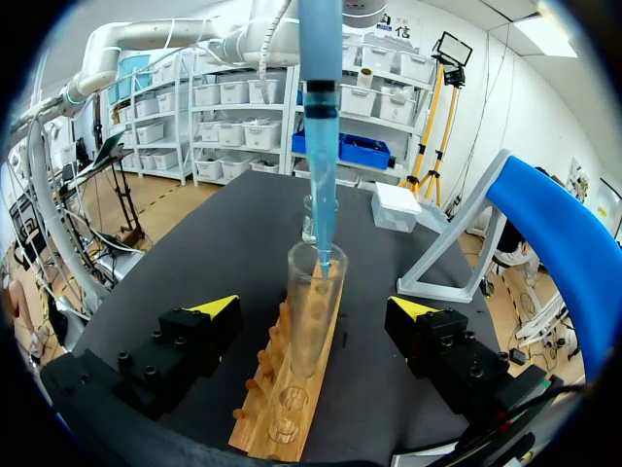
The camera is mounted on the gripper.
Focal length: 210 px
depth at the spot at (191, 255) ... 1.1ft
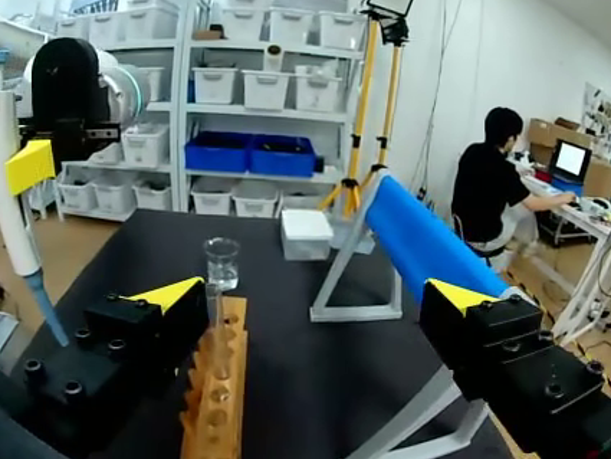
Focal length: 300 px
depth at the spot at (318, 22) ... 5.4ft
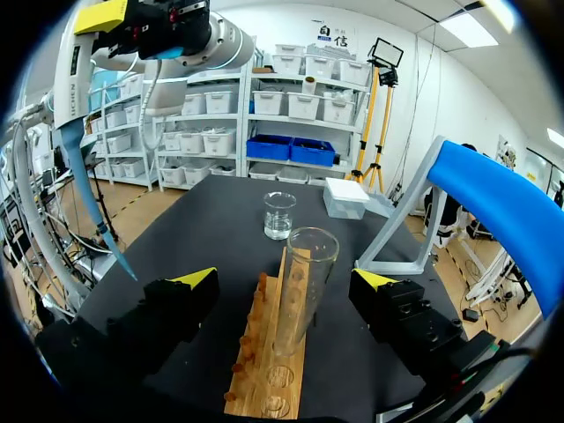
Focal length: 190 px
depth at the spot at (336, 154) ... 6.0ft
